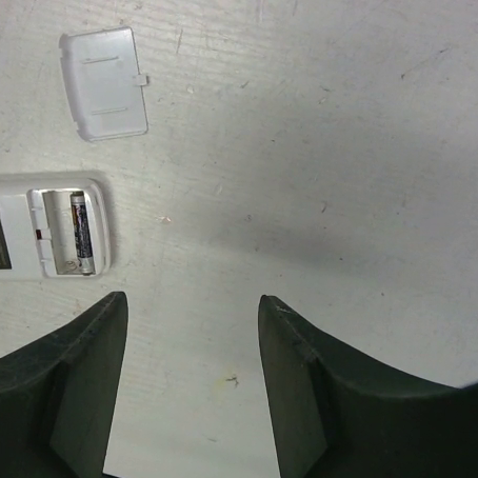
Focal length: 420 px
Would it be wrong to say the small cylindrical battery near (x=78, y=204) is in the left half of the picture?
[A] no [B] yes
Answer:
A
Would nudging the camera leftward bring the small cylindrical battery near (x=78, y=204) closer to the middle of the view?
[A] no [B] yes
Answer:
B
